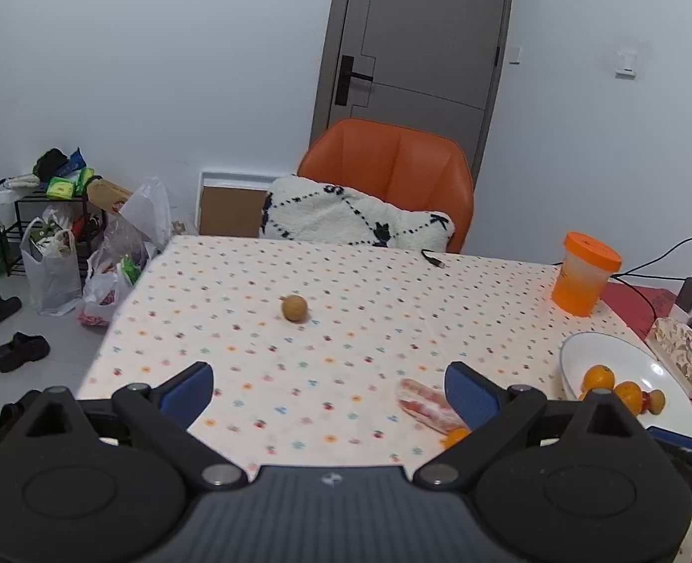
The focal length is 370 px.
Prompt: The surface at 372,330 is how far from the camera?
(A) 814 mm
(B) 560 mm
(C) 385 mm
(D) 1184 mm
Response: C

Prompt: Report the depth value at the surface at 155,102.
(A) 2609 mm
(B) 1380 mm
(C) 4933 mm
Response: B

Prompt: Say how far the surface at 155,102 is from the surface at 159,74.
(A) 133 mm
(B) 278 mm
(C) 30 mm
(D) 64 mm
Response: A

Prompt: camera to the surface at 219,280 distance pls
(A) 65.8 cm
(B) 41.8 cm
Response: B

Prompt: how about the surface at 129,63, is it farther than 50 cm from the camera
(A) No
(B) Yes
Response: B

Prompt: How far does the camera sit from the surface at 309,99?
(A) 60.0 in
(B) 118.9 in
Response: A

